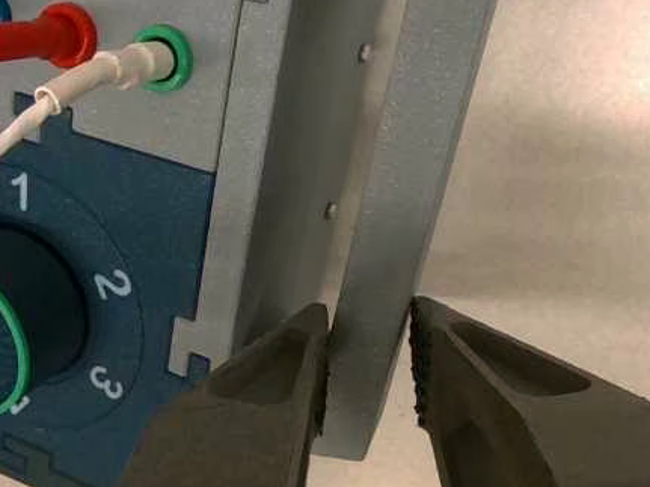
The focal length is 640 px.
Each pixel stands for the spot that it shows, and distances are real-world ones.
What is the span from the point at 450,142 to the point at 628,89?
10.0 cm

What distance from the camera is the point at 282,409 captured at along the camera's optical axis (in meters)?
0.087

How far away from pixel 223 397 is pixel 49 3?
0.098 metres

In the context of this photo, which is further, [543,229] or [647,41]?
[543,229]

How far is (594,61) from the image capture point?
188 millimetres

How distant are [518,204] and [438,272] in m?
0.037

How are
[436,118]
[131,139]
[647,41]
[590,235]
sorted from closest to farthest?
[436,118] → [131,139] → [647,41] → [590,235]

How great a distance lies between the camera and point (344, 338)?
0.139m

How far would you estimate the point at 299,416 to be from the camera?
8.5 cm

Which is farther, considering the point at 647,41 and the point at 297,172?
the point at 647,41

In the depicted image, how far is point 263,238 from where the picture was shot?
14.8 centimetres

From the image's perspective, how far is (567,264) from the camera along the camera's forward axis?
211mm

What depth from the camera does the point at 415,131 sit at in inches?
4.72

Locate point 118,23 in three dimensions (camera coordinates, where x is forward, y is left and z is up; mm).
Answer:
(133, 43, 46)

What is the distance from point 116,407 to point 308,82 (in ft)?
0.318

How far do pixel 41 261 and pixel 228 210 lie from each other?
5.0cm

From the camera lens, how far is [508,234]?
0.700 feet

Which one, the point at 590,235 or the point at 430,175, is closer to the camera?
the point at 430,175

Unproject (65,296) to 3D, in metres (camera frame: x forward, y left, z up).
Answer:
(0.156, 0.062, -0.013)

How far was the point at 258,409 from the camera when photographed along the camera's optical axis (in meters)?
0.086

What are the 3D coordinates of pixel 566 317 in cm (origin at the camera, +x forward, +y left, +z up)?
(21.7, -8.2, -2.5)

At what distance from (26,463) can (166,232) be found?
9.4 centimetres

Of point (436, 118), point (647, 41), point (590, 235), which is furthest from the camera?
point (590, 235)
